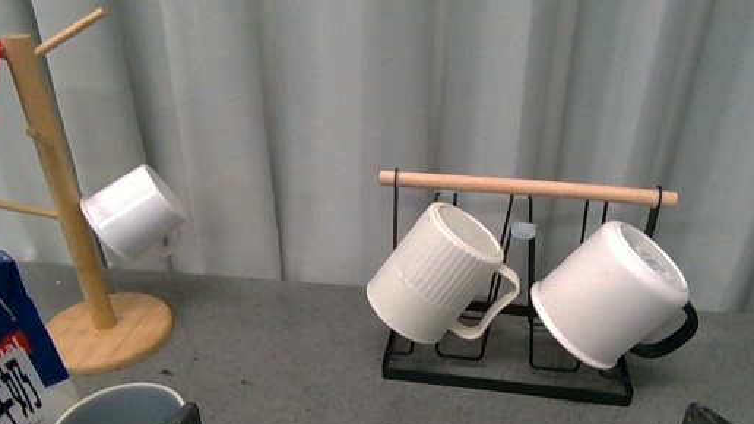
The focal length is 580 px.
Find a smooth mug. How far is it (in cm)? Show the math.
Location: (617, 288)
Edges: (568, 350), (671, 259)
Size in the image = √((671 − 568)² + (350 − 259)²) = 137 px
True size ≈ 10.9 cm
Distance = focal length × true size / size in the image = 580 × 10.9 / 137 = 46.1 cm
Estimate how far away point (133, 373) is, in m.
0.550
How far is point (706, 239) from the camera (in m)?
0.632
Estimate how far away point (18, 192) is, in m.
0.678
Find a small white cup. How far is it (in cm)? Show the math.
Location: (136, 214)
Edges: (102, 240), (174, 198)
Size in the image = √((174 − 102)² + (240 − 198)²) = 83 px
True size ≈ 7.3 cm
Distance = focal length × true size / size in the image = 580 × 7.3 / 83 = 51.0 cm
